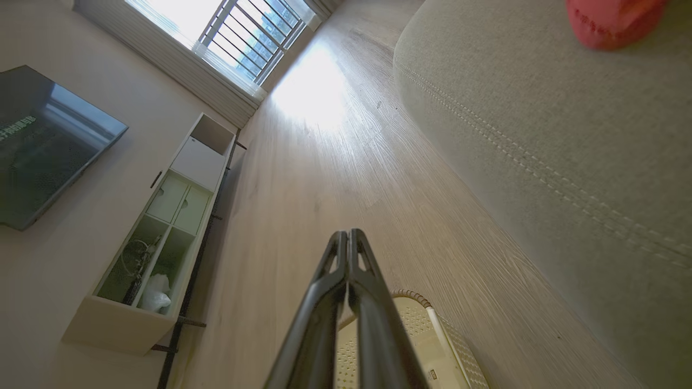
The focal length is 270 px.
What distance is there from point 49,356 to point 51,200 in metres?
0.768

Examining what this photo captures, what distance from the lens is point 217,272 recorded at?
1.568 meters

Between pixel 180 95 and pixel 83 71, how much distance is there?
943 millimetres

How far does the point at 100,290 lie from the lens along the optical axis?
47.69 inches

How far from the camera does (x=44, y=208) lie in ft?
4.214

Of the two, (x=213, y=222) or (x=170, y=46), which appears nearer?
(x=213, y=222)

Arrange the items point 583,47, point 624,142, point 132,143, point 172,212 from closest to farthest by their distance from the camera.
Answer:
point 624,142
point 583,47
point 172,212
point 132,143

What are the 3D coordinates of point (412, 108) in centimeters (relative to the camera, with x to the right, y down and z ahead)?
(8.7, -11.4, 34.9)

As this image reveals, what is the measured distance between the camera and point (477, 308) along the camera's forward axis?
1.549 feet

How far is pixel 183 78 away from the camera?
3.180 metres

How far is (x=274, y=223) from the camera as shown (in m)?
1.312

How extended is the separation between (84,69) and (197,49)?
3.899 ft

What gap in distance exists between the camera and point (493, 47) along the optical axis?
222mm

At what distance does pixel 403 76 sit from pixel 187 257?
1.556m

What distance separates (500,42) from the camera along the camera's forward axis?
218 millimetres

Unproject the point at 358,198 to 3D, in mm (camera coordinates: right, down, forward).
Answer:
(44, 8, 902)

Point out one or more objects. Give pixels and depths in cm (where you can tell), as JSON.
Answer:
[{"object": "white cabinet", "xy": [162, 237], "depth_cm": 143.5}, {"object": "window", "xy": [244, 33]}, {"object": "dark television", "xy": [43, 140], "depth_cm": 149.2}]

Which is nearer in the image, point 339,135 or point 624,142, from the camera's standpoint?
point 624,142
